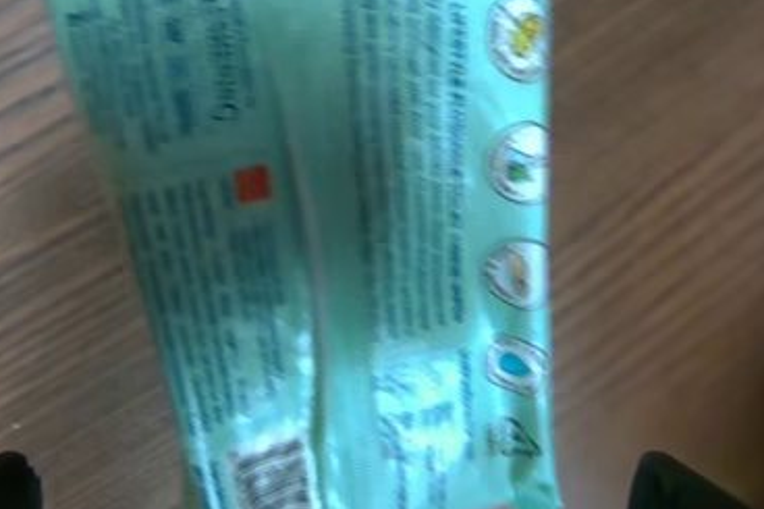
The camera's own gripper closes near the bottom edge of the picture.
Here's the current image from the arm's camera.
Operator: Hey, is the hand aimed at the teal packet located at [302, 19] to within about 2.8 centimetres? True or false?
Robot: false
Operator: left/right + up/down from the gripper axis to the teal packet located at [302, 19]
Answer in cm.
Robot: Left: 0.2 centimetres / up: 6.0 centimetres.
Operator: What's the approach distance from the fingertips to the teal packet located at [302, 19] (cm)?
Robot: Roughly 2.7 centimetres.
